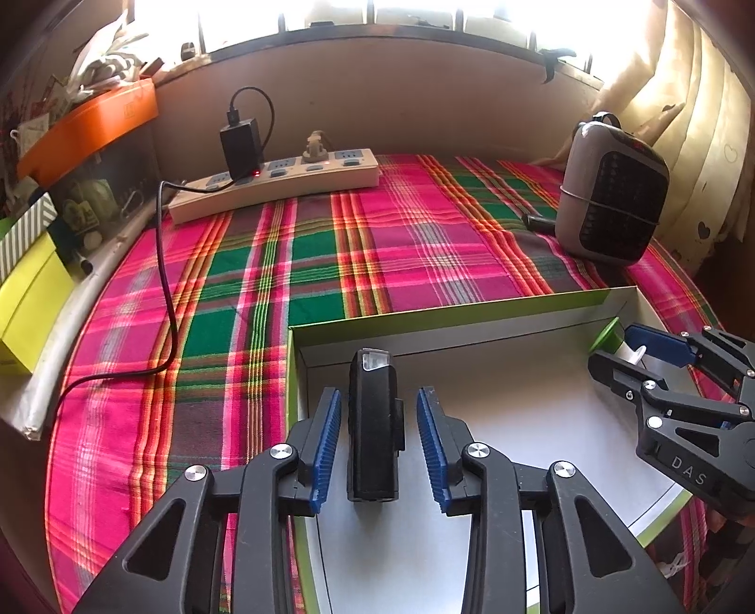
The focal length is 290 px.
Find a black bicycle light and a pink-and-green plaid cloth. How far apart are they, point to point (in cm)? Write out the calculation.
Black bicycle light: pixel (375, 425), depth ~ 11.0 cm
Pink-and-green plaid cloth: pixel (405, 246), depth ~ 22.7 cm
Gap in the image plane ~ 10.3 cm
Depth gap = 22.7 - 11.0 = 11.7 cm
Straight-line distance = sqrt(gap in the image plane**2 + depth gap**2) = sqrt(10.3**2 + 11.7**2) = 15.6 cm
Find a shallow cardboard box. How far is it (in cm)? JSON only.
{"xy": [425, 321], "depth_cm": 14.2}
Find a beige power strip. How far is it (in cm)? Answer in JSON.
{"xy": [279, 182], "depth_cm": 27.6}
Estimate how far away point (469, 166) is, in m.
0.365
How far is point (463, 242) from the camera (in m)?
0.235
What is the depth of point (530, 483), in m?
0.065
